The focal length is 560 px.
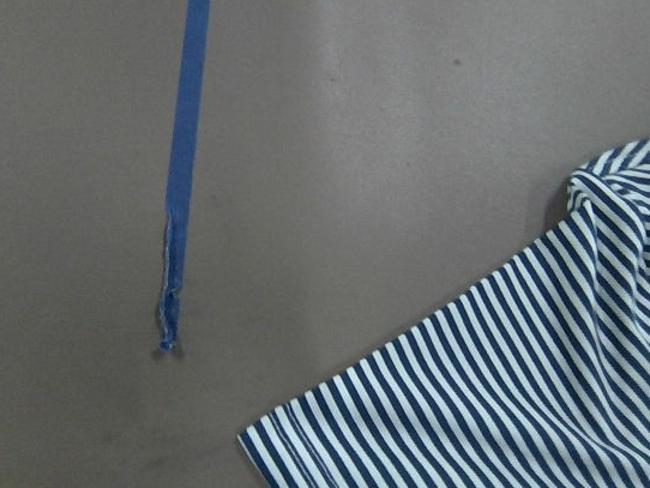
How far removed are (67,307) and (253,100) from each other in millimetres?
116

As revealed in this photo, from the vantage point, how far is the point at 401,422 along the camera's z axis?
0.220 metres

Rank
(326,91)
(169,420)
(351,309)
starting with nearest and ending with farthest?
1. (169,420)
2. (351,309)
3. (326,91)

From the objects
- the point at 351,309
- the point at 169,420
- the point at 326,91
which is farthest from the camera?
the point at 326,91

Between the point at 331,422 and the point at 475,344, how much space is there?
0.068 meters

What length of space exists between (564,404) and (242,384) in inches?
5.20

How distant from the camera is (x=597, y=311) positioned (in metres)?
0.240

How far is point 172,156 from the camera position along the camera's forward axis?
234 mm

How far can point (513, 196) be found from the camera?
0.253 metres

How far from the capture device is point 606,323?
0.238m

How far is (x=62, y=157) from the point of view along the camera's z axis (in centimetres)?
22.7

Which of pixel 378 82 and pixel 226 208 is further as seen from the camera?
pixel 378 82

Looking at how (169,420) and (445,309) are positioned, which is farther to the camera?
(445,309)

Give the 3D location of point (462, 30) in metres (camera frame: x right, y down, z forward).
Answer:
(0.066, -0.102, 0.268)

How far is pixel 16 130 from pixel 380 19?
0.169m

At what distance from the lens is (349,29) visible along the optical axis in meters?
0.260

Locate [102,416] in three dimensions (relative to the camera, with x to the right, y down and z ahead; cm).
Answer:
(-8.3, 6.4, 20.6)

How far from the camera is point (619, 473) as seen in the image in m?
0.223

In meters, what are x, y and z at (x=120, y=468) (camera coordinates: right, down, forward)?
(-0.075, 0.082, 0.203)

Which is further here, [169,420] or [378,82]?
[378,82]

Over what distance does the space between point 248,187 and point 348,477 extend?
12.2 centimetres

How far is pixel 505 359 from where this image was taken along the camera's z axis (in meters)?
0.234

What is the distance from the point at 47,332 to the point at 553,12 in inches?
10.77
